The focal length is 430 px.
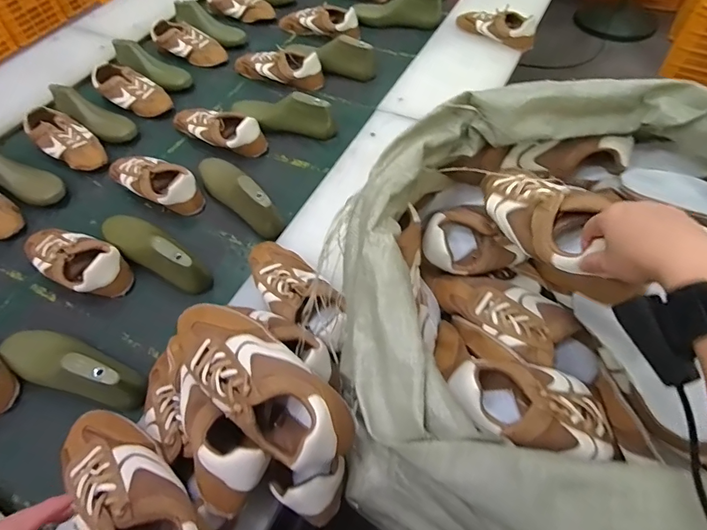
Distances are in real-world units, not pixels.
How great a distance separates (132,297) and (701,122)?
3.027 feet

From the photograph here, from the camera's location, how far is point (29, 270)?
2.654 ft

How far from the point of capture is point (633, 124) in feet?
1.926

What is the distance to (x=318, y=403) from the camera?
1.490 feet

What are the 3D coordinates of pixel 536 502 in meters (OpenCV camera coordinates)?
(0.159, 0.207, 0.382)

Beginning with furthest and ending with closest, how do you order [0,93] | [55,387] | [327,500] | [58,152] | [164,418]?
[0,93] → [58,152] → [55,387] → [164,418] → [327,500]

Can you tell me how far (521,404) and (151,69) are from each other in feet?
3.978

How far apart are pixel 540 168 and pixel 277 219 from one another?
0.459 meters

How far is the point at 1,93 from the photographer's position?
3.650 ft

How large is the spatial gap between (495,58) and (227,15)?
86.8cm

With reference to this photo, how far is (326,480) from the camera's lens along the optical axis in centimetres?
50.8

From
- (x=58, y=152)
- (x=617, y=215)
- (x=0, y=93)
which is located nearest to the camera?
(x=617, y=215)

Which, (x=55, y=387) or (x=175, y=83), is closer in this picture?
(x=55, y=387)

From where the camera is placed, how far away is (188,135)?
3.381ft

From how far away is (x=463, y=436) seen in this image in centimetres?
42.2

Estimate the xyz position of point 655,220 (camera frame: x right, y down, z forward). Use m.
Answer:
(0.231, -0.034, 0.343)

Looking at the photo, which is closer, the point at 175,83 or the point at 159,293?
the point at 159,293

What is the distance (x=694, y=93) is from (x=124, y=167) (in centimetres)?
99.7

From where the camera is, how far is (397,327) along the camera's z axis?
0.452 metres

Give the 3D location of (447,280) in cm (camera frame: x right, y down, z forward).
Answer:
(14.3, 2.3, 66.2)

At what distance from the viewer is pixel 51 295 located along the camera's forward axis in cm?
78.6

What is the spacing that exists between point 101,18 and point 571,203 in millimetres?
1576

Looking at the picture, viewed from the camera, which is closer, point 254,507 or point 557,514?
point 557,514
